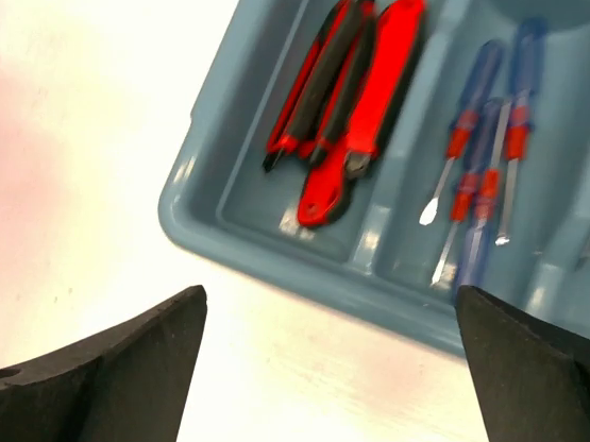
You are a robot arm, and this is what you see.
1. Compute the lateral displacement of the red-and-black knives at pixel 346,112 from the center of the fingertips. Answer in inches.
0.5 inches to the right
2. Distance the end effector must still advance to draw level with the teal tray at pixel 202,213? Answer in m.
about 0.118 meters
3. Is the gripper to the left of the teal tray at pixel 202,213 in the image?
no
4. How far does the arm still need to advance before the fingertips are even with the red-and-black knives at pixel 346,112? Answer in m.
about 0.201 meters
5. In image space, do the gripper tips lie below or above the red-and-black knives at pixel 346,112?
below
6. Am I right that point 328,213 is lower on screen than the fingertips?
no
